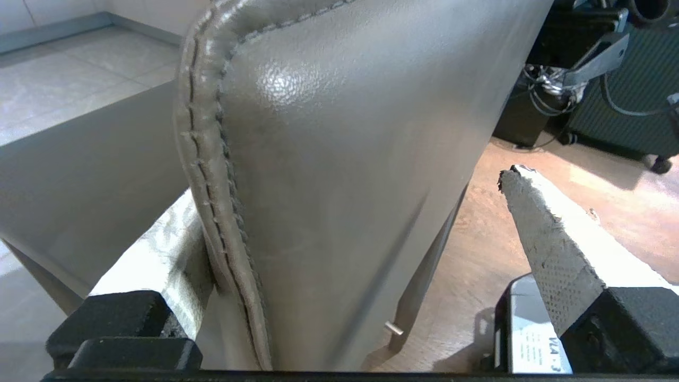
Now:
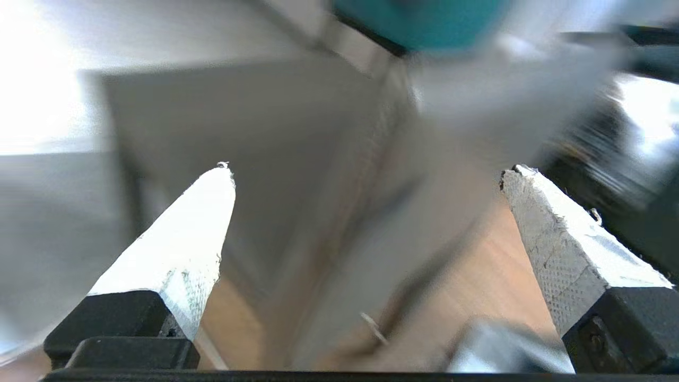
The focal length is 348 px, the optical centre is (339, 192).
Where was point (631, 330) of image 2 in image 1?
on the gripper
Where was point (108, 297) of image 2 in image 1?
on the gripper
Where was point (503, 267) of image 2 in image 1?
[494, 208]
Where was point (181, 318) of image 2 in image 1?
on the gripper
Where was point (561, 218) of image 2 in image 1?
on the gripper
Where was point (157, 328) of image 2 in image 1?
on the gripper
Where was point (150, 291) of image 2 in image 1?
on the gripper
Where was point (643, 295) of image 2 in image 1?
on the gripper
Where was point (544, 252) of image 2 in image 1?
on the gripper
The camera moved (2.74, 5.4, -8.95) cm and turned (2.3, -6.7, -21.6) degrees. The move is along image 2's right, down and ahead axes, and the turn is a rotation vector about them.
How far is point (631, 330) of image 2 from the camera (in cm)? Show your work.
Match in image 1: it moves with the camera, so can't triangulate
Depth by eye: about 6.8 cm
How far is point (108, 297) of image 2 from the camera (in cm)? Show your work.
Match in image 1: it moves with the camera, so can't triangulate
Depth by eye: about 7.4 cm
